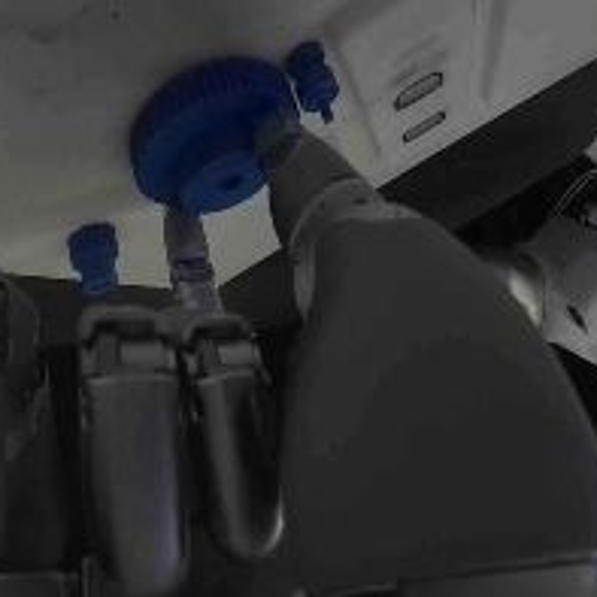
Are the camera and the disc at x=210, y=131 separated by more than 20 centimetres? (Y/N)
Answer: N
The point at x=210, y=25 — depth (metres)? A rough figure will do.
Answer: Close to 0.10 metres.
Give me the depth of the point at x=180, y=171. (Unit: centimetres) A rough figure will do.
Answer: Its depth is about 13 centimetres.
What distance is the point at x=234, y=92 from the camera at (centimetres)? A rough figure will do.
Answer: 11 centimetres.
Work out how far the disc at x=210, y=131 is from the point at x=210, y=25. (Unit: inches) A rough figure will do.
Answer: They're about 1 inch apart.
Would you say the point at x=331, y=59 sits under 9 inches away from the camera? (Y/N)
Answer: Y
